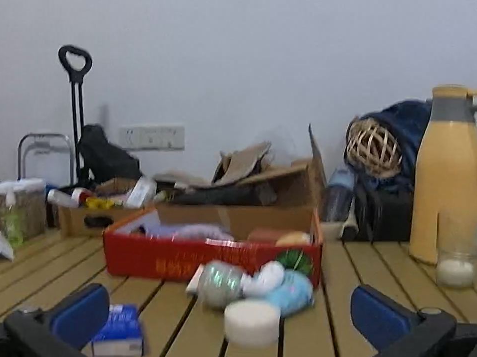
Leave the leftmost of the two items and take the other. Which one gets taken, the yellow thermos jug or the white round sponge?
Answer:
the yellow thermos jug
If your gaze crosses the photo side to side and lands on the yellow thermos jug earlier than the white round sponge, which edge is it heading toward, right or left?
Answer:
left
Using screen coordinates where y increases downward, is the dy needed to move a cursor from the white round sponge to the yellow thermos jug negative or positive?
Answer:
negative
